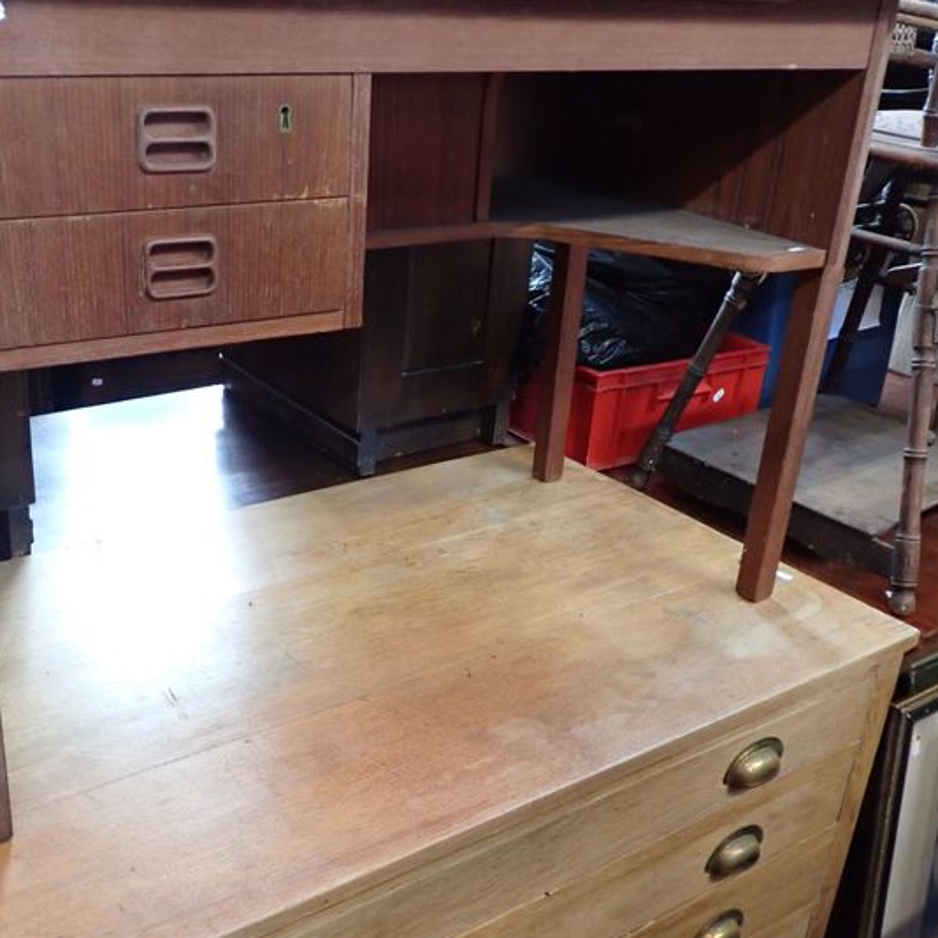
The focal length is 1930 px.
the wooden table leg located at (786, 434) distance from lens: 2.56 meters
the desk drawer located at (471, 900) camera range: 2.24 meters
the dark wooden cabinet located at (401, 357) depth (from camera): 2.92 meters
